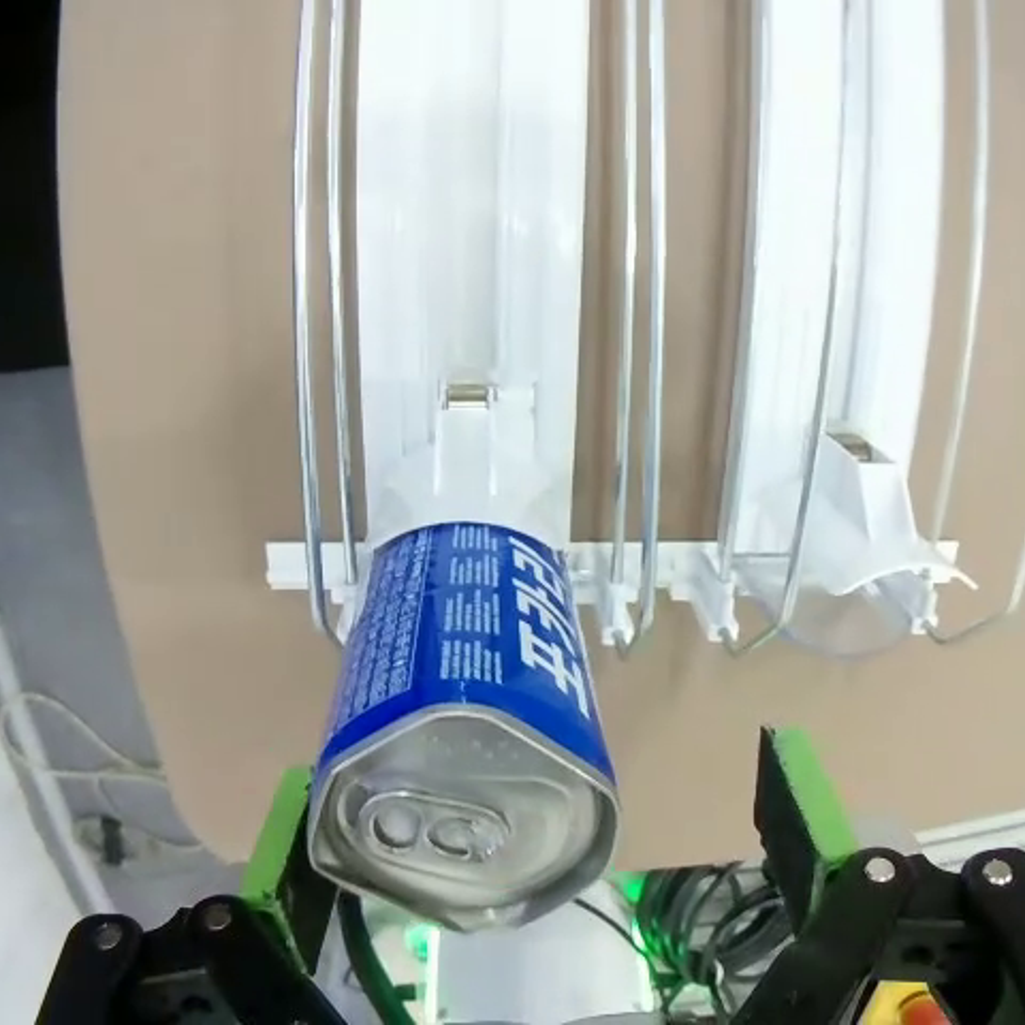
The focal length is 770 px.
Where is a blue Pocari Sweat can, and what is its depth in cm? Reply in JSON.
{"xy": [472, 707], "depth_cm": 11.5}
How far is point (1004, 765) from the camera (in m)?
0.318
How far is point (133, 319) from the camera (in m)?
0.218
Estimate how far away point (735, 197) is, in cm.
21.0
